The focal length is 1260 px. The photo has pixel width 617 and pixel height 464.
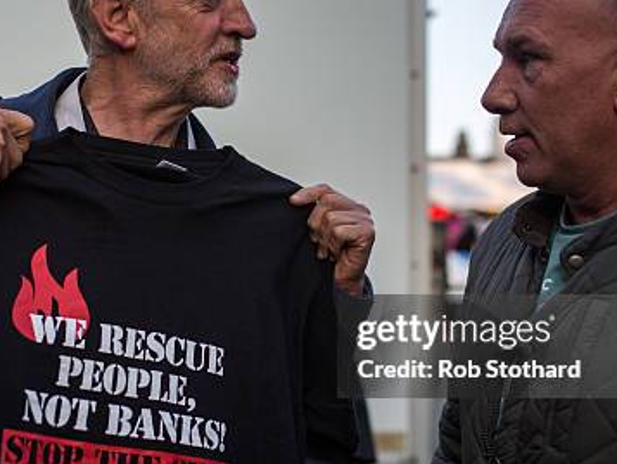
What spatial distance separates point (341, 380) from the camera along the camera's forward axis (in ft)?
8.36

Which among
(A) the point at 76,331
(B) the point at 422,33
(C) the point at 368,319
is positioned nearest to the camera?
(A) the point at 76,331

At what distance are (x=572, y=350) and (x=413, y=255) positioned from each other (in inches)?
167

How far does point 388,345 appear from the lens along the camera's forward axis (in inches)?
105

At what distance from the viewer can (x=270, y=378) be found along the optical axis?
7.71 ft

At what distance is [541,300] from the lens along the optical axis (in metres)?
2.50

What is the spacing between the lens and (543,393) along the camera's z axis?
7.72 feet

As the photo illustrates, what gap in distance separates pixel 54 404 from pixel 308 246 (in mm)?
626

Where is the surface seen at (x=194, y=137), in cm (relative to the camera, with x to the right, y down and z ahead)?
(-25, -21, 275)

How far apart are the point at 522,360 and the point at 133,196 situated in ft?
2.64

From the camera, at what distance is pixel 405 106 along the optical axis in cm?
648

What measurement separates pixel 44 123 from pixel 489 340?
996 mm

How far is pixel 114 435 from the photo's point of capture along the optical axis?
221 cm

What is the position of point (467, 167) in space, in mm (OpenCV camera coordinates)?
(1633, -667, 13079)

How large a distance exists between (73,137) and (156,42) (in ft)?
1.05

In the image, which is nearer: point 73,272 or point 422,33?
point 73,272

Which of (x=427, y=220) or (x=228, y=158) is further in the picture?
(x=427, y=220)

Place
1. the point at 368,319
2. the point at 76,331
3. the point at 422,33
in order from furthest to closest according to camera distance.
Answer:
the point at 422,33, the point at 368,319, the point at 76,331

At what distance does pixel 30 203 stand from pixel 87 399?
0.39 metres

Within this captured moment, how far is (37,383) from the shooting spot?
220cm

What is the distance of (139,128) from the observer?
261cm

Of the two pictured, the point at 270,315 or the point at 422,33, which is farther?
the point at 422,33

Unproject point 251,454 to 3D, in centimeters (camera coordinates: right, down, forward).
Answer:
(-10, 41, 231)
